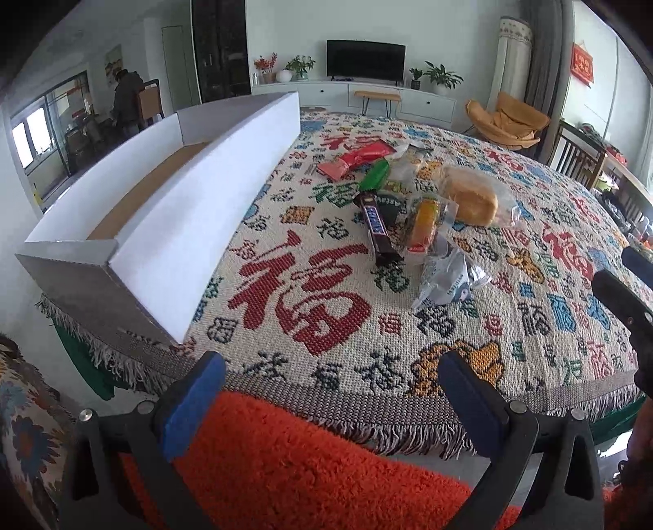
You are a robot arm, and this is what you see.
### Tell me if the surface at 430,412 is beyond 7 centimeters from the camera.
yes

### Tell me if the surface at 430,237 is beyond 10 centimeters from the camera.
yes

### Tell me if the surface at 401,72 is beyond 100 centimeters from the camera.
yes

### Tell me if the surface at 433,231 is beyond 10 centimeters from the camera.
yes

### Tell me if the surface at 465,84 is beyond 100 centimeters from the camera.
yes

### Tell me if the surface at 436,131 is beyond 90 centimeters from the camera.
no

